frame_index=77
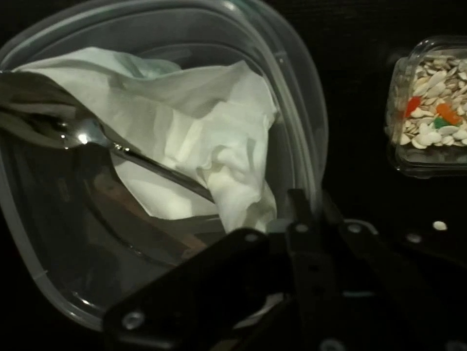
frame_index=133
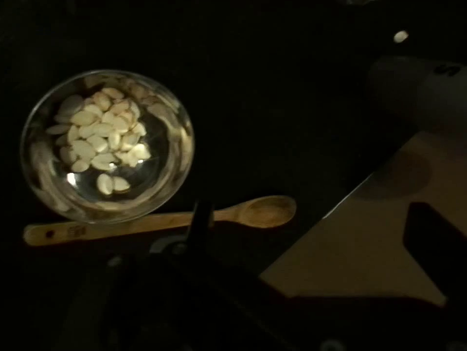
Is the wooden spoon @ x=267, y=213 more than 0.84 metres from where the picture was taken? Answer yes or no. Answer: No
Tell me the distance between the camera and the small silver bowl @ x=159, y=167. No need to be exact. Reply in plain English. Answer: The small silver bowl @ x=159, y=167 lies at roughly 0.31 metres from the camera.
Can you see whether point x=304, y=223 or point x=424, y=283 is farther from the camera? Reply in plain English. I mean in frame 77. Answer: Depth comparison of point x=304, y=223 and point x=424, y=283: the farther is point x=304, y=223.
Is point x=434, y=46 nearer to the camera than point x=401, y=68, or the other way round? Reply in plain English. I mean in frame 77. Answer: Of point x=401, y=68 and point x=434, y=46, nearest the camera position is point x=434, y=46.
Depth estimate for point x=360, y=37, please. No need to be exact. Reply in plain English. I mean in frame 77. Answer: Point x=360, y=37 is at a depth of 0.39 metres.
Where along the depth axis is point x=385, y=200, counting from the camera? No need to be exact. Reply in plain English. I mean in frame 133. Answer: The z-distance from the camera to point x=385, y=200 is 0.49 metres.
